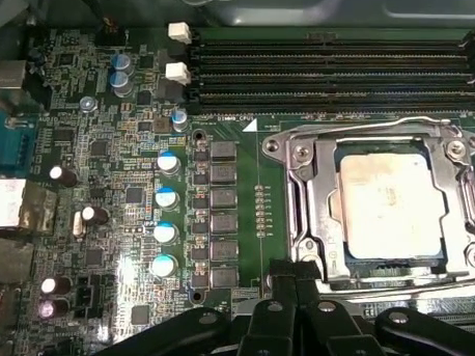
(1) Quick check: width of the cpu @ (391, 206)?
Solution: around 50 mm
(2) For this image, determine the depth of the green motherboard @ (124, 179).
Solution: around 177 mm
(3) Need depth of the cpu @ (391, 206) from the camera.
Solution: around 172 mm
